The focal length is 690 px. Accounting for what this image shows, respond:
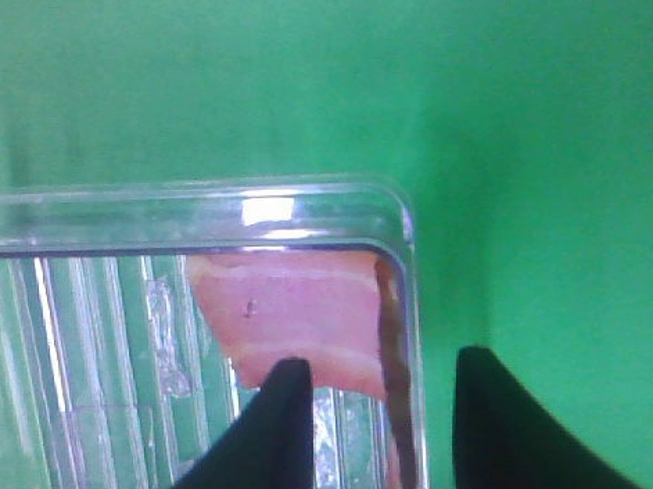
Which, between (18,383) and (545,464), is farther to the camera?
(18,383)

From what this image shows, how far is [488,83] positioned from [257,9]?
0.064 metres

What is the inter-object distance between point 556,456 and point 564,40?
0.119 metres

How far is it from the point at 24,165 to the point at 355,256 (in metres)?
0.101

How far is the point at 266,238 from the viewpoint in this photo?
0.654ft

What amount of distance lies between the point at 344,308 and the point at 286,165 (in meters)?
0.044

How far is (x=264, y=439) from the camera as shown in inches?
3.55

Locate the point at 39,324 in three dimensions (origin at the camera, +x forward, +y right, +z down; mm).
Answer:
(223, -88, 25)

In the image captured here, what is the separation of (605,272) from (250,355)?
10.3cm

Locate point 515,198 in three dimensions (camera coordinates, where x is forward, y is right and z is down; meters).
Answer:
(0.182, 0.050, -0.012)

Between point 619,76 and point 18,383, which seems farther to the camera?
point 18,383

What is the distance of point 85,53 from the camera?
0.643 ft

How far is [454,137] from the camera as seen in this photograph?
0.181 m

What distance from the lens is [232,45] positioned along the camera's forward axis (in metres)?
0.187

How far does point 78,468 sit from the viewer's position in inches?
9.25

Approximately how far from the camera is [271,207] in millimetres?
197

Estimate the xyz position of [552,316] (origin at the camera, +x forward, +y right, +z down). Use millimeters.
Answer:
(189, 62, 20)

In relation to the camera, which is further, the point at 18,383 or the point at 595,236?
the point at 18,383

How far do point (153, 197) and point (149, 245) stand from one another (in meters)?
0.015

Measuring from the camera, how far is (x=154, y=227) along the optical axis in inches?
8.17

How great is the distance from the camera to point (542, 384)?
19.5 cm

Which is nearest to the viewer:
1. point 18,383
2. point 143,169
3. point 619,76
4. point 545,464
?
point 545,464

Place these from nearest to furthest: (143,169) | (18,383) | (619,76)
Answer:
(619,76)
(143,169)
(18,383)
